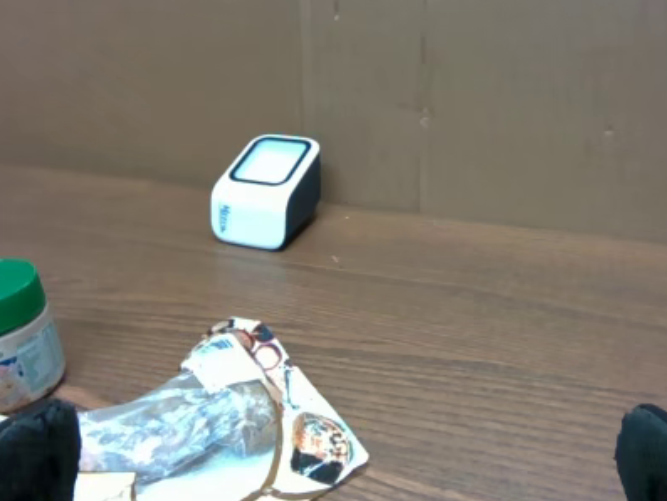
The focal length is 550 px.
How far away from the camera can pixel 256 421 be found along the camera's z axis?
0.323 m

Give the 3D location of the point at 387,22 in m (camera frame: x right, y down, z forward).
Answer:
(0.058, -0.245, 0.574)

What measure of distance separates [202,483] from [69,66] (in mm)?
700

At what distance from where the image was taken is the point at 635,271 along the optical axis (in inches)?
20.08

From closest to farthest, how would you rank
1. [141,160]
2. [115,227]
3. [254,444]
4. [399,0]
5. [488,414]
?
[254,444] < [488,414] < [399,0] < [115,227] < [141,160]

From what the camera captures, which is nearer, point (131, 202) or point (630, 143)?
point (630, 143)

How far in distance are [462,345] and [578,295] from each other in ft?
0.448

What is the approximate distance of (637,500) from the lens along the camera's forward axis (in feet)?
0.295

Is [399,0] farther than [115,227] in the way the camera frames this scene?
No

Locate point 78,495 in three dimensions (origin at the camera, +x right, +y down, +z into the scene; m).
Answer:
(-0.131, 0.125, 0.290)

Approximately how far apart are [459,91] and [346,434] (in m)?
0.395

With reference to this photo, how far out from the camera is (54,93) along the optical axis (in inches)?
32.71

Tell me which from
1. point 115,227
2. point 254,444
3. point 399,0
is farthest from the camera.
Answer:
point 115,227

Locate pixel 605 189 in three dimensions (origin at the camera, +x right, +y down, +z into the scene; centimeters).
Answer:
(29.0, -6.5, 56.1)

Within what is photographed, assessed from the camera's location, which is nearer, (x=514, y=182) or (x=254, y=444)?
(x=254, y=444)

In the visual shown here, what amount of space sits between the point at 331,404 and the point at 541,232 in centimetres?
34.4

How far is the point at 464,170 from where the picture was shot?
612 mm

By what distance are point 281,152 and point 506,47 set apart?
0.860ft

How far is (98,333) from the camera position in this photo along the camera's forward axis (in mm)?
454

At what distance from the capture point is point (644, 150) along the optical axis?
0.530 m

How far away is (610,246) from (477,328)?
22.2 centimetres

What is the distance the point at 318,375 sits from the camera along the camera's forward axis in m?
0.397

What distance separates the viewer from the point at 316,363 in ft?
1.343
